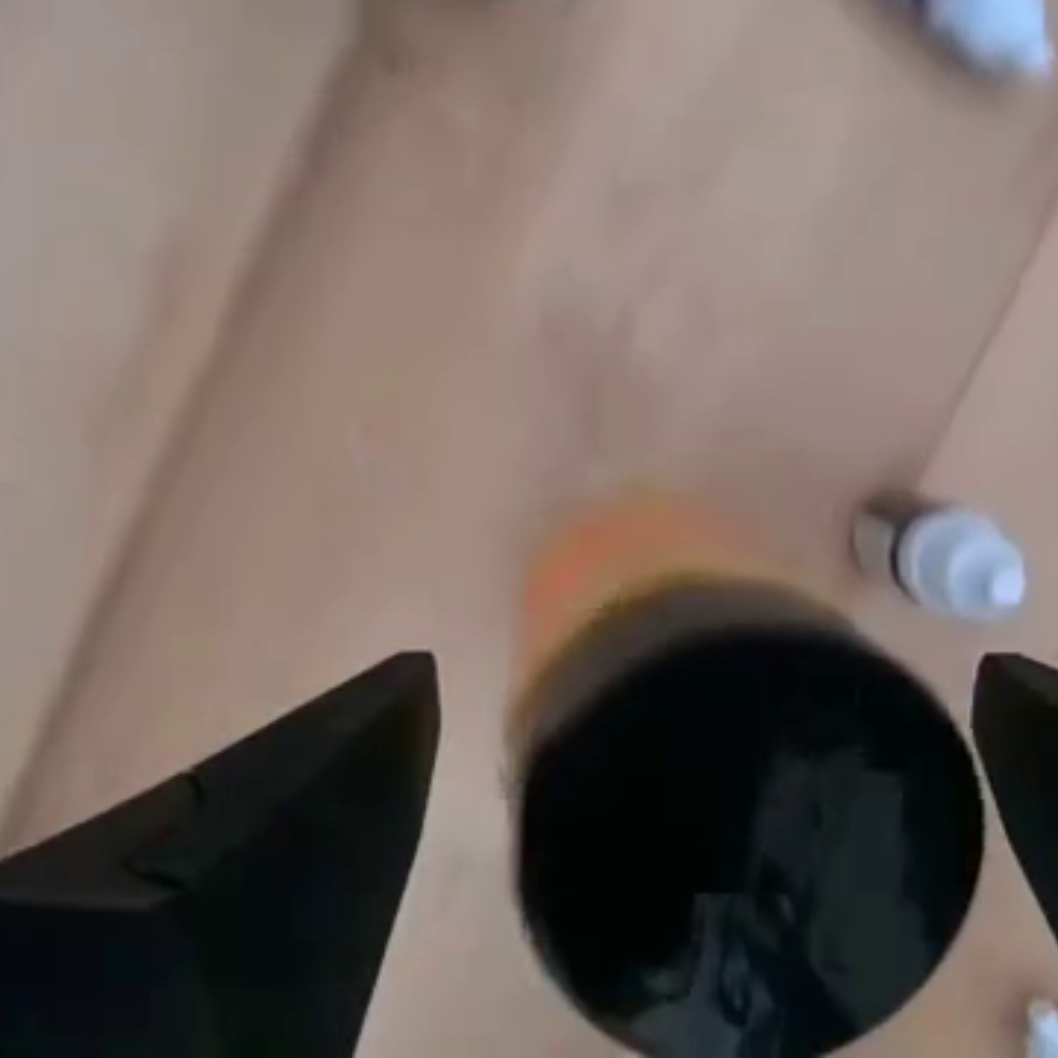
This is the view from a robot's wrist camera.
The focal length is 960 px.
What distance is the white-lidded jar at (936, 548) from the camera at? 6.7in
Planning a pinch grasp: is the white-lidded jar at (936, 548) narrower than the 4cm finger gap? yes
